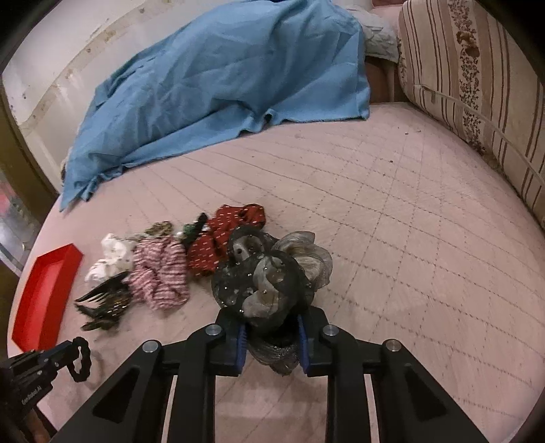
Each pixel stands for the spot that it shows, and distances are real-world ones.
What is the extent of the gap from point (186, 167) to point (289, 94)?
284mm

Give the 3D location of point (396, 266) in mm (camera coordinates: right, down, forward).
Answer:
(111, 28, 156)

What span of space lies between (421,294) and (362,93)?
0.423 meters

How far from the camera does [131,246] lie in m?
0.221

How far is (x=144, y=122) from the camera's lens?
0.397m

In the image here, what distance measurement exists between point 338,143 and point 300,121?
5.04 inches

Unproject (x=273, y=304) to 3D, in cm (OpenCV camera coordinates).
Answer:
(0.2, 2.9, 8.4)

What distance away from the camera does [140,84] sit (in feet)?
1.204

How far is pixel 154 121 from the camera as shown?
40.1 centimetres

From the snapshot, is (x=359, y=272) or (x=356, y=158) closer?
(x=359, y=272)

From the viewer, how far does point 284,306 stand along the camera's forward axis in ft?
0.275

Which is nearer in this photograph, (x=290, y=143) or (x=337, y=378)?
(x=337, y=378)

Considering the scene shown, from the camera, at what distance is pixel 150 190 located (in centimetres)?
34.1

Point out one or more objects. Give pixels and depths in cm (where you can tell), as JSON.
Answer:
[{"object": "striped floral cushion", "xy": [477, 75]}, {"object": "grey-black sheer scrunchie", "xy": [269, 273], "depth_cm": 9.1}]

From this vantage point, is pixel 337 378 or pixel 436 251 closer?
pixel 337 378

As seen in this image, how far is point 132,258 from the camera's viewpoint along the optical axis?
0.690ft

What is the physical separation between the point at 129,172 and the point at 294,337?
1.847ft

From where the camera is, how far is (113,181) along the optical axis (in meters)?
0.449
